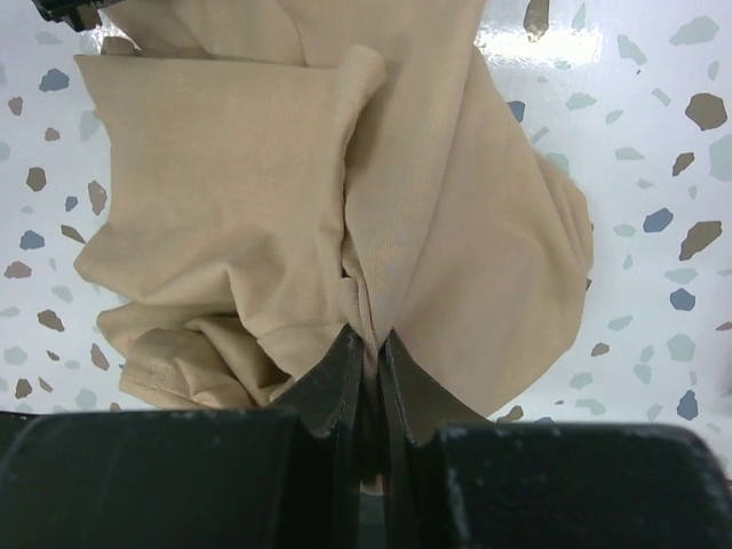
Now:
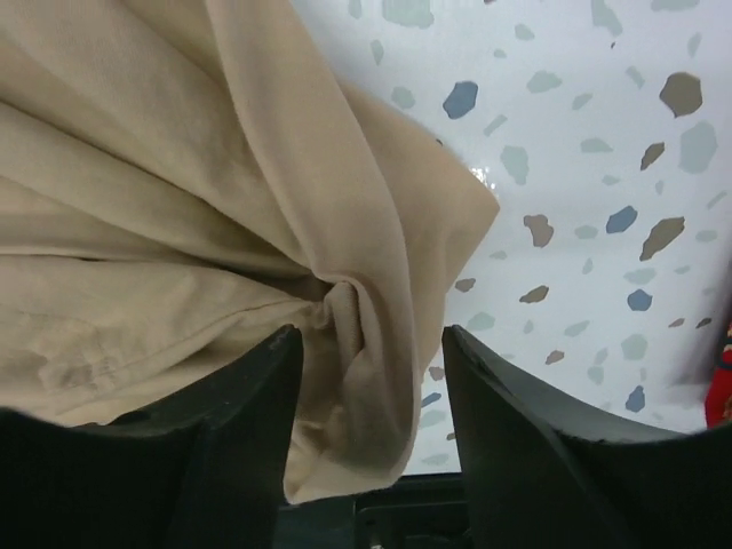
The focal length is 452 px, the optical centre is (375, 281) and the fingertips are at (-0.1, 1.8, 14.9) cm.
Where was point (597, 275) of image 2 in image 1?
[638, 271]
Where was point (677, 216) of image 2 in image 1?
[713, 220]
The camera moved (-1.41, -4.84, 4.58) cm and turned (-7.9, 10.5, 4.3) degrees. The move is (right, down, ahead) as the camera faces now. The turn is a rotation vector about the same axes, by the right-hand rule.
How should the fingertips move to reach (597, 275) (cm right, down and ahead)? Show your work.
In image 1: (638, 271)
Lens distortion: small
Without the rotation = (638, 271) rotated by (7.9, -10.5, -4.3) degrees = (536, 196)
Disparity in y = 196 - 275 = -79 px
Pixels from centre = 196 - 281 = -85 px
Depth = (focal length · move down - pixels from centre · move ahead) / disparity = (452 · (-4.84) - (-85) · 4.58) / (-79) = (-2187.68 - (-389.3)) / (-79) = -1798.38 / (-79) = 22.8 cm
Right of the camera = (x - centre x) · depth / focal length = (597 - 375) · 22.8 / 452 = 11.2 cm
Down from the camera = (y - centre y) · depth / focal length = (275 - 281) · 22.8 / 452 = -0.3 cm
Offset = (right, down, depth) - fingertips = (11.2, -0.3, 22.8) - (-0.1, 1.8, 14.9) = (11.3, -2.1, 7.9) cm
Is that point where the fingertips would close? no
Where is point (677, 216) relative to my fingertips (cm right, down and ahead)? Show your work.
In image 1: (713, 220)
Lens distortion: small
Without the rotation = (713, 220) rotated by (7.9, -10.5, -4.3) degrees = (599, 145)
Disparity in x = 599 - 677 = -78 px
Pixels from centre = 599 - 375 = 224 px
Depth = (focal length · move right - pixels from centre · move ahead) / disparity = (452 · (-1.41) - 224 · 4.58) / (-78) = (-637.32 - 1025.92) / (-78) = -1663.24 / (-78) = 21.3 cm
Right of the camera ≈ 14.4 cm
Down from the camera ≈ -3.1 cm
Offset = (right, down, depth) - fingertips = (14.4, -3.1, 21.3) - (-0.1, 1.8, 14.9) = (14.5, -4.9, 6.4) cm
Is that point where the fingertips would close? no
